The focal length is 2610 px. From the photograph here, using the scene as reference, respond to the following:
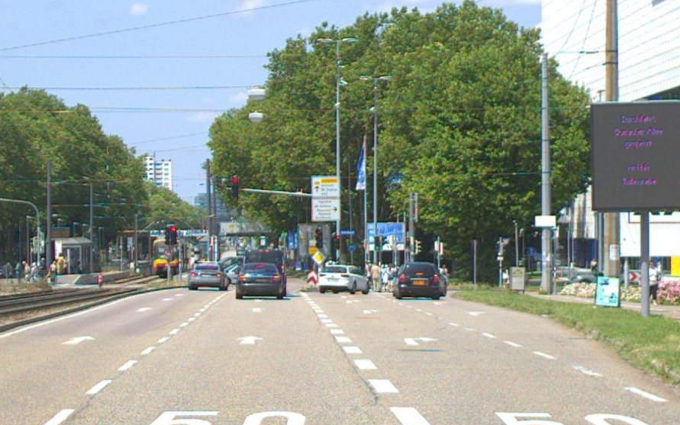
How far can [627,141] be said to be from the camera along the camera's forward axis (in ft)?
214

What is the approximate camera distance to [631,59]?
7539cm

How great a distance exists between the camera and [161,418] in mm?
25180

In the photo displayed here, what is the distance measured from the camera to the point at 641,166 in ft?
214

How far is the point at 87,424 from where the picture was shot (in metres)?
24.0

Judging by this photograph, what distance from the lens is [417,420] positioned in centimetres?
2486

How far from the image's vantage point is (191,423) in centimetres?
2427
